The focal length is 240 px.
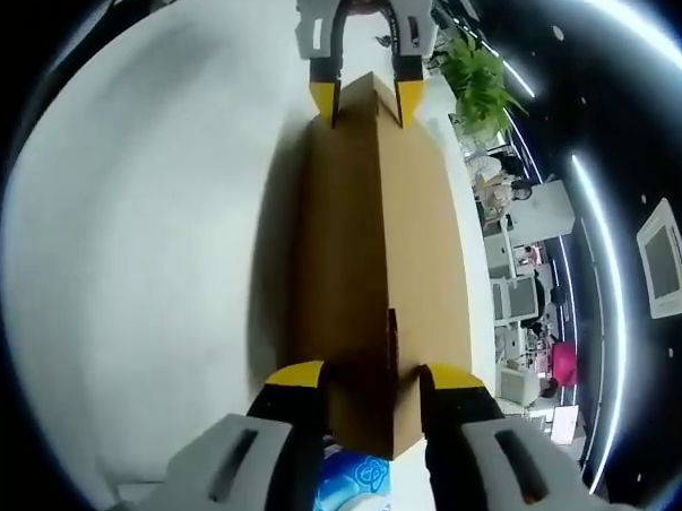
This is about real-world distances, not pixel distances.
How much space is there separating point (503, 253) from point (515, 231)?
1585 mm

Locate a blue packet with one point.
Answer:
(350,487)

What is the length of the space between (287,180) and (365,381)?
185mm

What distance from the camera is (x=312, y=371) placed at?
3.96 inches

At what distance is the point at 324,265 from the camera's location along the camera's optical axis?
15.1cm

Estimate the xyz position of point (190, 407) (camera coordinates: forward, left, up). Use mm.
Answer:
(108, 101, -96)

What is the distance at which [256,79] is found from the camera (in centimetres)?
20.7

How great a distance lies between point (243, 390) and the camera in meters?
0.14

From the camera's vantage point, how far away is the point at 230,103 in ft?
0.59

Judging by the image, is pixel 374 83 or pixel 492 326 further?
pixel 492 326

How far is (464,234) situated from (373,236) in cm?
66.6

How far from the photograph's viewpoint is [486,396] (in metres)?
0.07

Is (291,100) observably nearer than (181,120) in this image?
No

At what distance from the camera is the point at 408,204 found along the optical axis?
158 millimetres

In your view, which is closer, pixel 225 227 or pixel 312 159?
pixel 225 227

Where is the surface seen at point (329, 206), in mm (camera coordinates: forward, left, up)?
(164, 8, 34)

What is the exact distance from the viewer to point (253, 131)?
19.7 centimetres

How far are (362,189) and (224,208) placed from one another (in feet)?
0.34
